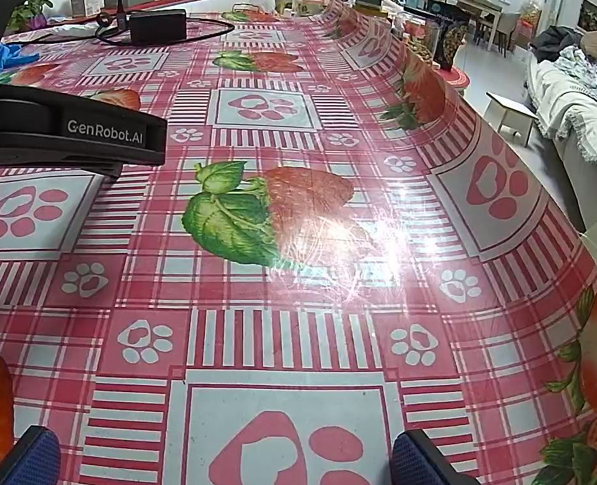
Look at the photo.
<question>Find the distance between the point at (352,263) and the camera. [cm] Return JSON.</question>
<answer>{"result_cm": 16.5}</answer>
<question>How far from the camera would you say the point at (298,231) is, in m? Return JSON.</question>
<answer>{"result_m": 0.175}</answer>
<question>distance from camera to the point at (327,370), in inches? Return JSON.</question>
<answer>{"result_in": 5.0}</answer>
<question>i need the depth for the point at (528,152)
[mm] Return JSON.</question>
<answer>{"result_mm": 1865}</answer>
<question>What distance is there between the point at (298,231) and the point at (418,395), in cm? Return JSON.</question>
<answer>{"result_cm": 8.6}</answer>
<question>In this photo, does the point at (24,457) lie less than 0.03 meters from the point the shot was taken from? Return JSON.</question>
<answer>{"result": false}</answer>
